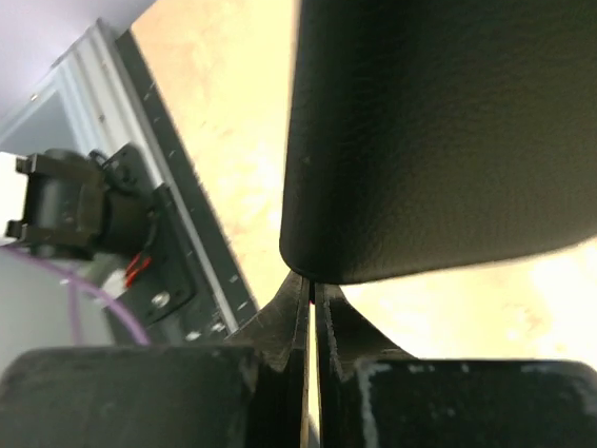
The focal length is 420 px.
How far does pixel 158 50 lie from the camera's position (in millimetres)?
502

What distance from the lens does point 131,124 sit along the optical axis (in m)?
0.494

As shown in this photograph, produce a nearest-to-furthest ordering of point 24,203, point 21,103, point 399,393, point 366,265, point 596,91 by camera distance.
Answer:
point 399,393, point 596,91, point 366,265, point 24,203, point 21,103

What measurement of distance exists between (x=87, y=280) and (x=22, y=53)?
0.317 meters

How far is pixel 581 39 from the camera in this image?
0.243ft

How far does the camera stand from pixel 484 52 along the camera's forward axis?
0.073 meters

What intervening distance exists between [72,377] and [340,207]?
0.068 meters

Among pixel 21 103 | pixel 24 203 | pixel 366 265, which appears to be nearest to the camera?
pixel 366 265

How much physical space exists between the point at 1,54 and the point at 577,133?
25.67 inches

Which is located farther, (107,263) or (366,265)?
(107,263)

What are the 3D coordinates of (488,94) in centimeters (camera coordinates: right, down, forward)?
(3.7, -2.5, 7.9)

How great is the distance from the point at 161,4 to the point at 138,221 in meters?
0.283

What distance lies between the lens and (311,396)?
0.105 m

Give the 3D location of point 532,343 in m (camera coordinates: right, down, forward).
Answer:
(0.168, 0.086, 0.287)

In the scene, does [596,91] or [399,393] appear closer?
[399,393]

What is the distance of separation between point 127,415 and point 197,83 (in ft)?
1.568

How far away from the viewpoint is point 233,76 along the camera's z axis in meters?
0.446

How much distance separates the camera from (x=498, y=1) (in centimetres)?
6.8

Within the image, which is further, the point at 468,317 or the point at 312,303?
the point at 468,317

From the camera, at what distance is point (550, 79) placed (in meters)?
0.078

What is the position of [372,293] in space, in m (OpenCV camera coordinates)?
(0.062, 0.058, 0.343)

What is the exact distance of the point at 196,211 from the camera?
43.7 centimetres

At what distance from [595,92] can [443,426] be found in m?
0.084
